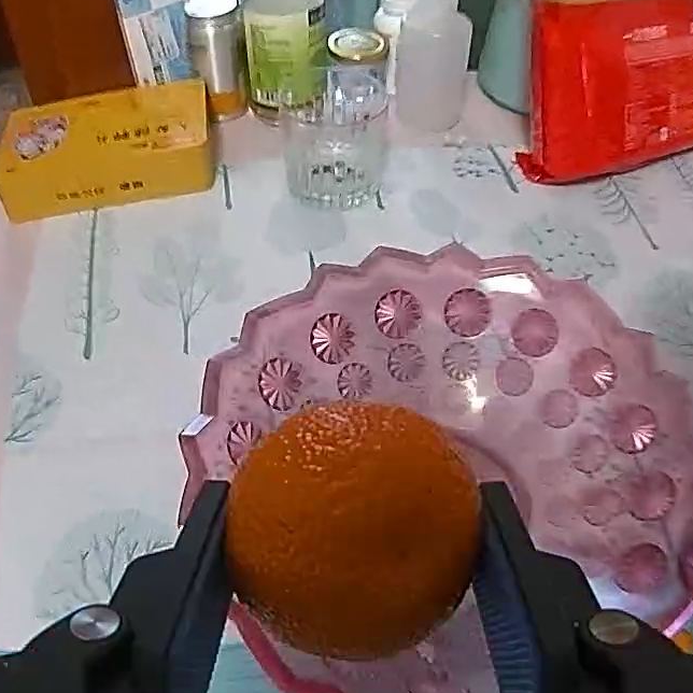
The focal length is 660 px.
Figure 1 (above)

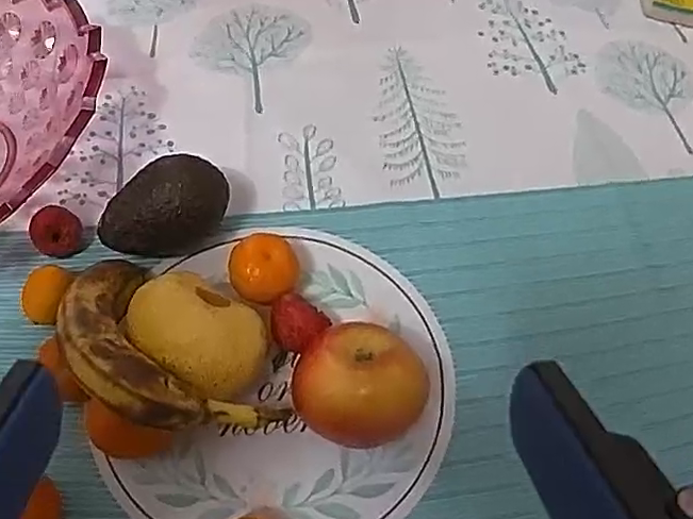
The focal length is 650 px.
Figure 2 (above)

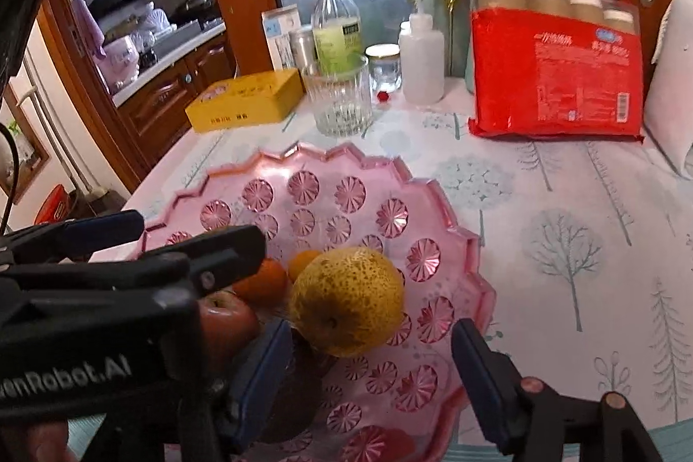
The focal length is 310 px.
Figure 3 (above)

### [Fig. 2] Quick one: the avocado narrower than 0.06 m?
nope

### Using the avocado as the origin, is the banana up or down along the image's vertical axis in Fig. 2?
down

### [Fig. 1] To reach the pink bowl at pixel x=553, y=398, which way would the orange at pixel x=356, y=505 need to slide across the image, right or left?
right

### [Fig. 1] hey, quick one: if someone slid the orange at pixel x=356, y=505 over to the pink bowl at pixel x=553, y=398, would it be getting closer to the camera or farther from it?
farther

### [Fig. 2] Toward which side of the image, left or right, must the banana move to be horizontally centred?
right

